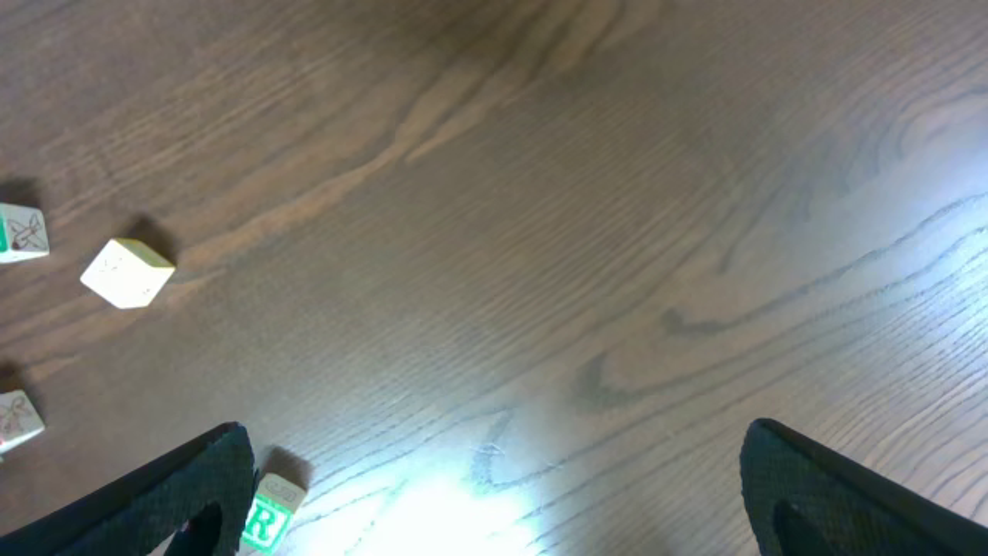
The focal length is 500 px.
* **the gift-picture cube seen at (25, 249) left-right offset relative to the gripper (centimetres; count left as positive):** 28.0
* **fingertip advance needed to reach the gift-picture cube seen at (25, 249) (centimetres):** 20.4
